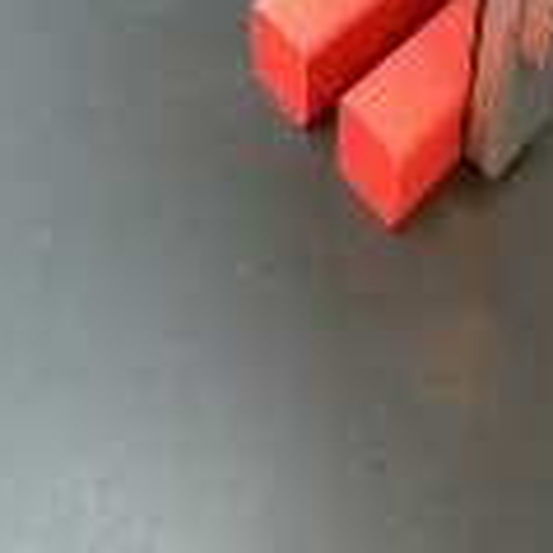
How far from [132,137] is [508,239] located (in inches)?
2.87

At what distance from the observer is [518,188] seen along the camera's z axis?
0.137 meters

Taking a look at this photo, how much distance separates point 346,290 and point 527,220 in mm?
37

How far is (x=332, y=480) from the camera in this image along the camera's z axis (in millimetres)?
115

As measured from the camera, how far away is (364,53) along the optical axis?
0.473ft

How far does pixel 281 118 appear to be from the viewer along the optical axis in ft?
0.474

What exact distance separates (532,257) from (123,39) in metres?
0.089

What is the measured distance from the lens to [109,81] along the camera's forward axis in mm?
149

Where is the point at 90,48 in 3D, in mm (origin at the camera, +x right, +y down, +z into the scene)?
(-38, -35, 153)

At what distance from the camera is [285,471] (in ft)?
0.379

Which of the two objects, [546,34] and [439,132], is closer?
[546,34]

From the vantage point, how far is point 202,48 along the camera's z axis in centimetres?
15.2

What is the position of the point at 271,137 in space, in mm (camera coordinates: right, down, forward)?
(-1, -21, 142)

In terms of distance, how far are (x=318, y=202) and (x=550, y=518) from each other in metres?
0.058

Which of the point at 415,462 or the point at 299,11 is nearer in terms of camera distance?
the point at 415,462

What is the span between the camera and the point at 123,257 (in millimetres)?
132

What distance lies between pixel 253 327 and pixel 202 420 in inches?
0.57

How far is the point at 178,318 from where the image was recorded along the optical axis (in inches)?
5.00

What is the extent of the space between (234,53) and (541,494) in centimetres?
8.8

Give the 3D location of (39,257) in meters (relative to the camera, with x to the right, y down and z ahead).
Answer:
(-0.041, -0.003, 0.132)
